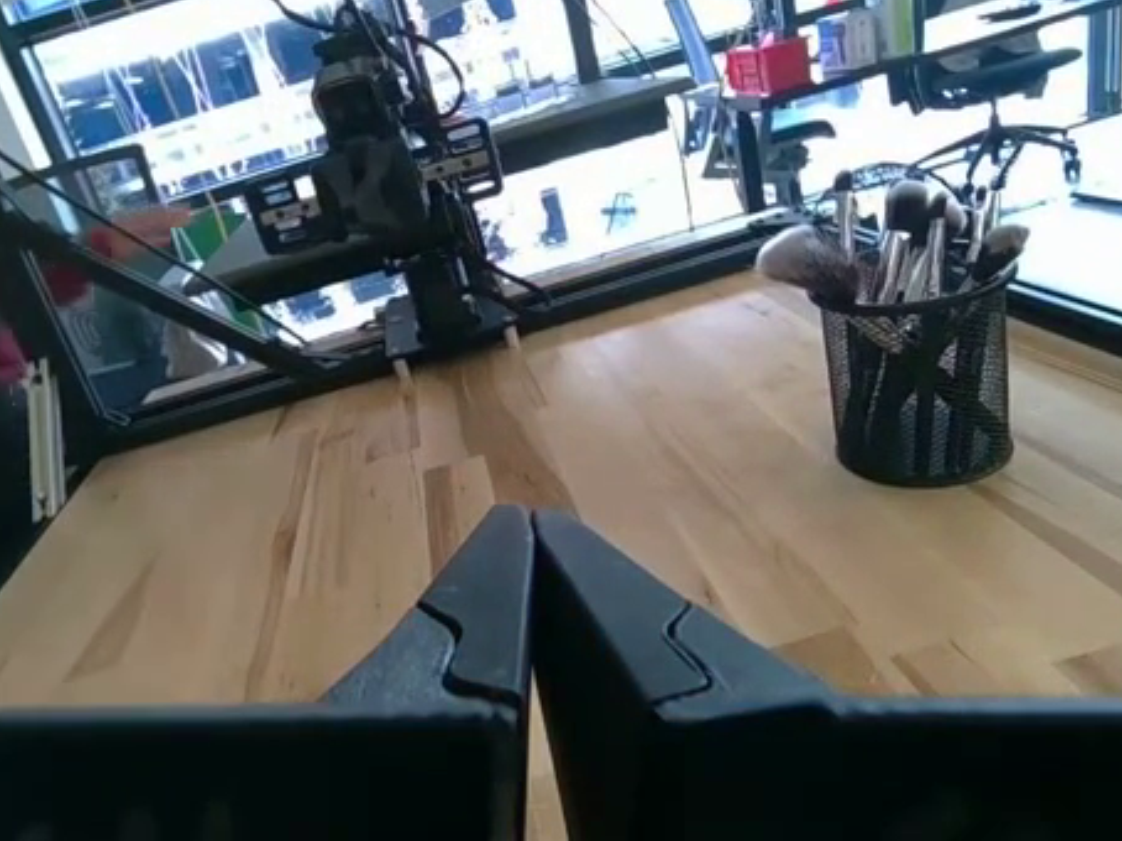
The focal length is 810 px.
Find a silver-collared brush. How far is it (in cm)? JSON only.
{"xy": [801, 260], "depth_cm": 39.3}
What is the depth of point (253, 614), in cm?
45.2
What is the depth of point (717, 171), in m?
2.95
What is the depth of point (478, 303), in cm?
77.9
